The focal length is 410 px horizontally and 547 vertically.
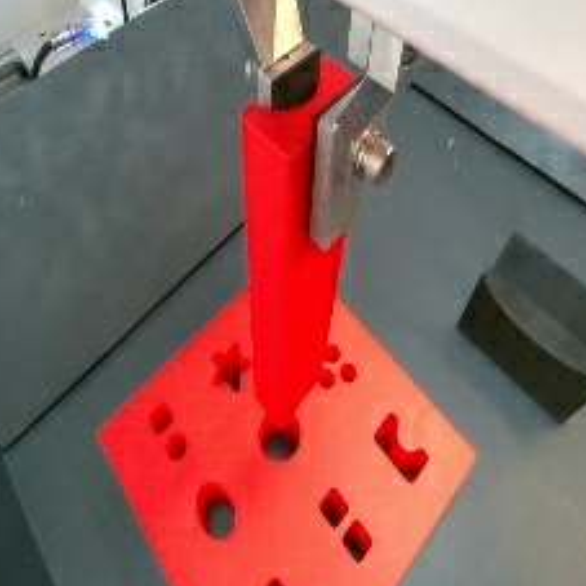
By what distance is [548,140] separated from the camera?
526 millimetres

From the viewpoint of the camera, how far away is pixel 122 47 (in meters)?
0.351

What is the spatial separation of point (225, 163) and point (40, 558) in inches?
13.39

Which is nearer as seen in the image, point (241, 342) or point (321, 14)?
point (241, 342)

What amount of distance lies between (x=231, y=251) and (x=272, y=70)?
36.9 cm

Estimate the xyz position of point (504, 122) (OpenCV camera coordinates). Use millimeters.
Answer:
(288, -174, 552)

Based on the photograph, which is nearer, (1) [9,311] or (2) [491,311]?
(1) [9,311]

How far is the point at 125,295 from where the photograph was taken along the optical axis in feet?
1.387

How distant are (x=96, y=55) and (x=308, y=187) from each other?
0.970 feet

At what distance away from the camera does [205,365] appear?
1.213 ft

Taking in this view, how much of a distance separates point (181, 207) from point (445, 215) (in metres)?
0.321

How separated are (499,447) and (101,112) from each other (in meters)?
0.437

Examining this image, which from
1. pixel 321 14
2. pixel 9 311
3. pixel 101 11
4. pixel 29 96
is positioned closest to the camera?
pixel 29 96

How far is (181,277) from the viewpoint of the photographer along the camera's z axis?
462 millimetres

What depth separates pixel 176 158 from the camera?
0.422 m

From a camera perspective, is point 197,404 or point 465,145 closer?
point 197,404

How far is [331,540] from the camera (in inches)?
12.16

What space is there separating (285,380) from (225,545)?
0.154 meters

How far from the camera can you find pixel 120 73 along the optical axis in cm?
35.6

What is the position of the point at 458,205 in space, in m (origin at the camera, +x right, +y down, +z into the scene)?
(0.210, -0.084, 0.518)

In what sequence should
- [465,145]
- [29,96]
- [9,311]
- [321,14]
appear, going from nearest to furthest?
[29,96] → [9,311] → [321,14] → [465,145]

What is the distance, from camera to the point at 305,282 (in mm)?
171

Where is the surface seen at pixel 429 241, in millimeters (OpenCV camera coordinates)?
(165, -47, 493)
